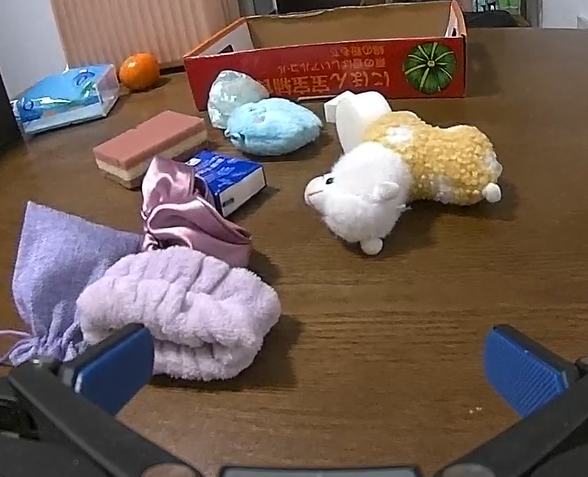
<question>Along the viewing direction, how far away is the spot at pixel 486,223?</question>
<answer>about 34.2 cm</answer>
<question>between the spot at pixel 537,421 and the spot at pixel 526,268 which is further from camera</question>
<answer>the spot at pixel 526,268</answer>
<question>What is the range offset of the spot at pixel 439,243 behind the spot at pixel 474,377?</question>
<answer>about 9.3 cm</answer>
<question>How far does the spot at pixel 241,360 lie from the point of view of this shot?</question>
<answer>about 25.2 cm</answer>
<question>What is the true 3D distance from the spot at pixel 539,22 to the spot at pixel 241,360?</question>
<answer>about 229.3 cm</answer>
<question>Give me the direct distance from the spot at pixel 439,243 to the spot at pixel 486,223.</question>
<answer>about 4.2 cm</answer>
